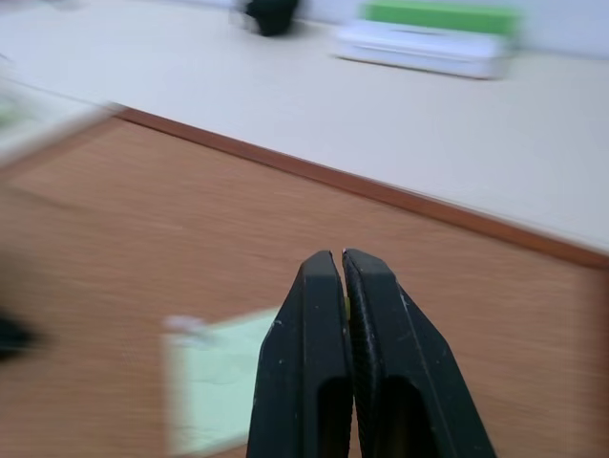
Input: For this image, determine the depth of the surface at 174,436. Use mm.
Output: Close to 134 millimeters.
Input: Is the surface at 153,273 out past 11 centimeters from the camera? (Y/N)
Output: Y
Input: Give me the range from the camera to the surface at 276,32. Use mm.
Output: About 526 millimeters from the camera.
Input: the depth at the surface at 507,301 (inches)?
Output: 7.2 inches, roughly.
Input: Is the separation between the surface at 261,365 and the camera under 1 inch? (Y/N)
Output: N
